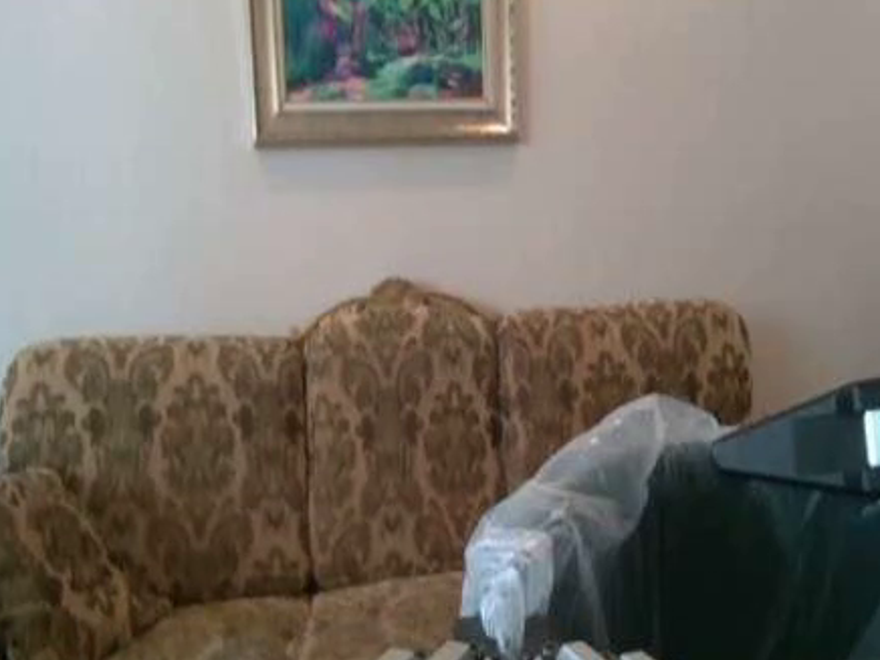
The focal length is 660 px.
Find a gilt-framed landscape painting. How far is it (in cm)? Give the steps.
Location: (384, 25)
Opposite edges: (253, 35), (513, 35)
Size in pixels = 513 - 253 = 260 px
Physical size: about 78.5 cm
Depth = focal length * physical size / size in pixels = 660 * 78.5 / 260 = 199.3 cm
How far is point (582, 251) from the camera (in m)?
2.16
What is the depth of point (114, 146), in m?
1.90
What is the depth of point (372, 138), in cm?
201.7
